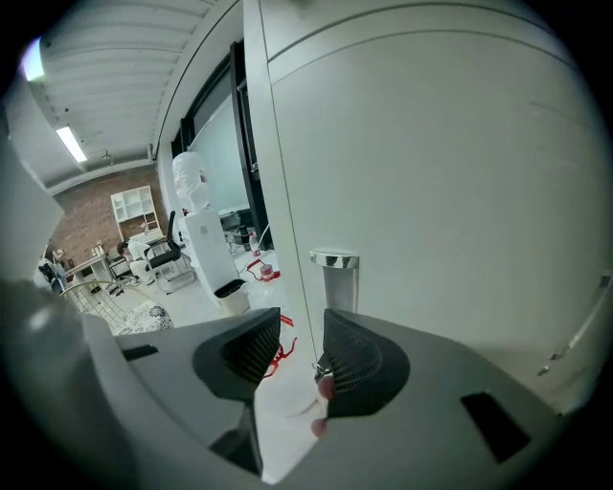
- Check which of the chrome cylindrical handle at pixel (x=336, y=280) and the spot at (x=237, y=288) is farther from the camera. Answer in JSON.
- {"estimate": "spot at (x=237, y=288)"}
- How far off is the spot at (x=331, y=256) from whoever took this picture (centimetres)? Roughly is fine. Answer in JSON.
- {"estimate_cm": 11}
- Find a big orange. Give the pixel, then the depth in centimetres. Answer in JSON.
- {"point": null, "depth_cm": null}
